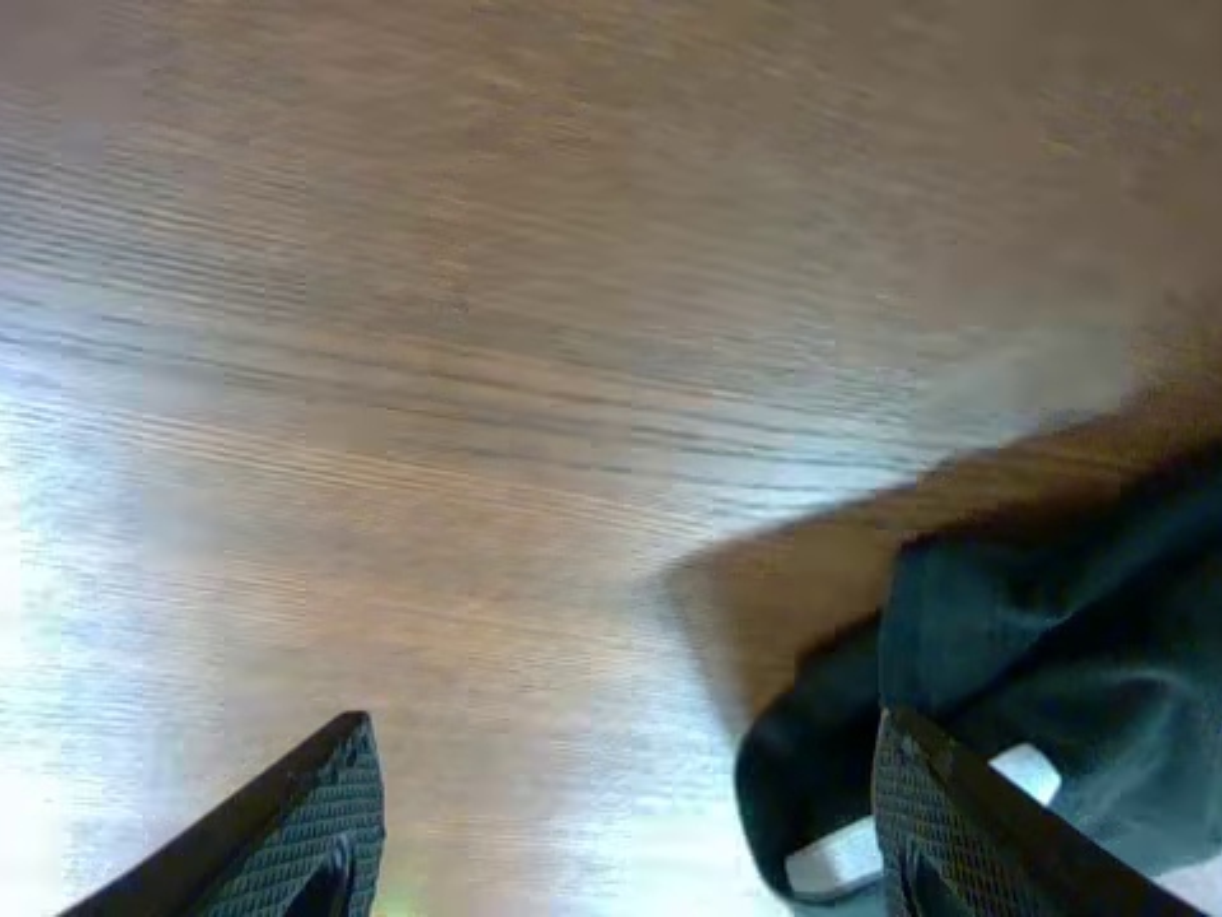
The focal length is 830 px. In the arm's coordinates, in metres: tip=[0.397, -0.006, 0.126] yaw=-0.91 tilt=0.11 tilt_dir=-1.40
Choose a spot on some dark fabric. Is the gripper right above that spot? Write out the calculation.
Dark fabric: pixel (1200, 645)
Spot straight below the gripper: (581, 333)
Gap right in the picture ≈ 0.176 m
Gap up in the picture ≈ -0.085 m
Picture right, in the arm's axes = (cos(yaw), sin(yaw)) = (cos(-0.91), sin(-0.91)) = (0.614, -0.790)
Picture up, in the arm's axes = (-sin(yaw), cos(yaw)) = (0.790, 0.614)
Move = gap right × picture right + gap up × picture up = 0.176 × (0.614, -0.790) + (-0.085) × (0.790, 0.614) = (0.041, -0.191) m
New position = tip + move = (0.397, -0.006) + (0.041, -0.191) = (0.438, -0.197) m
Length of the move = √(0.041² + (-0.191)²) = 0.195 m
Lined up (within 0.02 m)? 0.195 ≥ 0.02, so no
